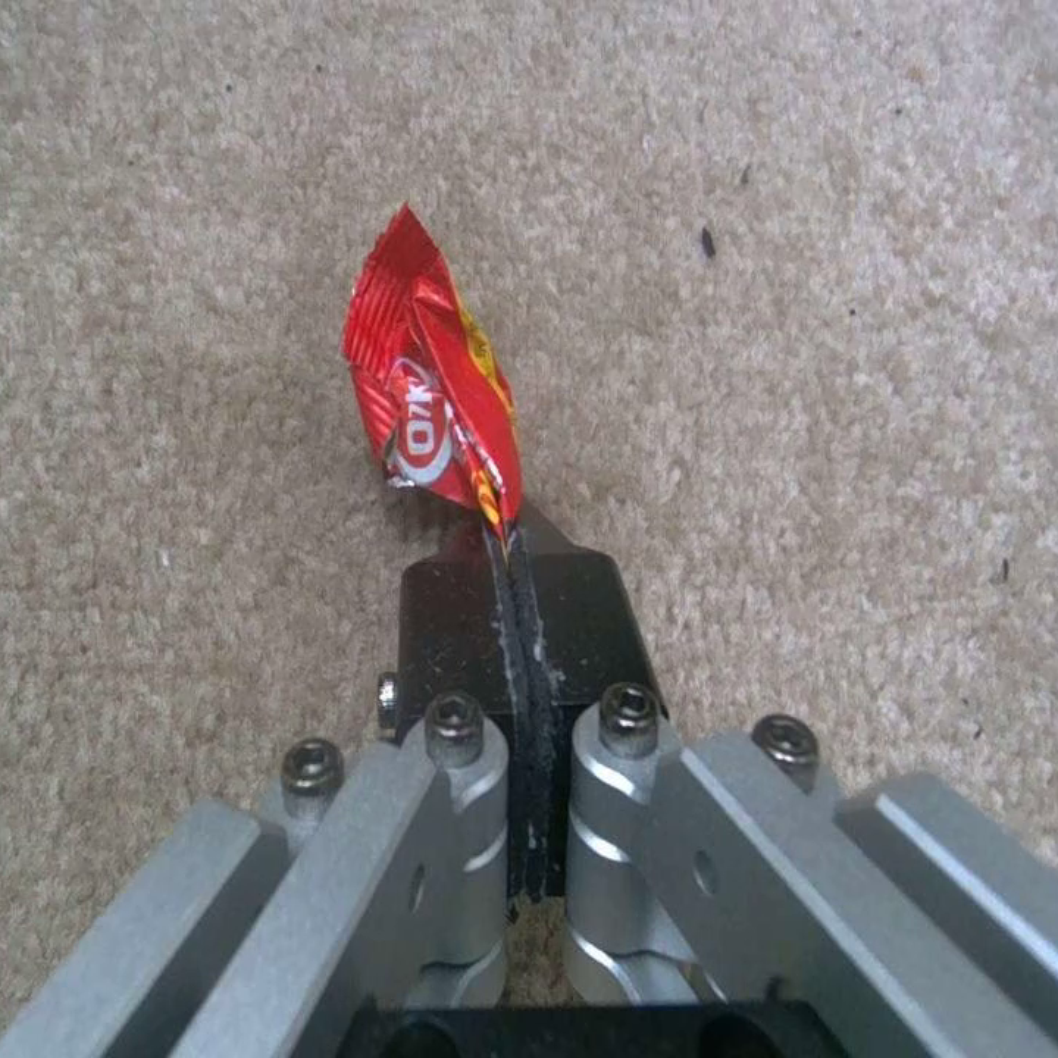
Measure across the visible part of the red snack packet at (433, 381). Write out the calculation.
Real size ≈ 2.3 cm
Opposite edges: (361, 415), (492, 355)
Apparent size = √((492 − 361)² + (415 − 355)²) = 144 px
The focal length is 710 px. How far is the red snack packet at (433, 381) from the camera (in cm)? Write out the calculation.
Distance from the camera = focal length × real size / apparent size = 710 × 2.3 / 144 = 11.3 cm
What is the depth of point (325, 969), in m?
0.061
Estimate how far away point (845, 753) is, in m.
0.115
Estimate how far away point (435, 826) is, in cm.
8.0
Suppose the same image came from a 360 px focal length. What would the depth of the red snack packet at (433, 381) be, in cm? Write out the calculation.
Distance from the camera = focal length × real size / apparent size = 360 × 2.3 / 144 = 5.7 cm
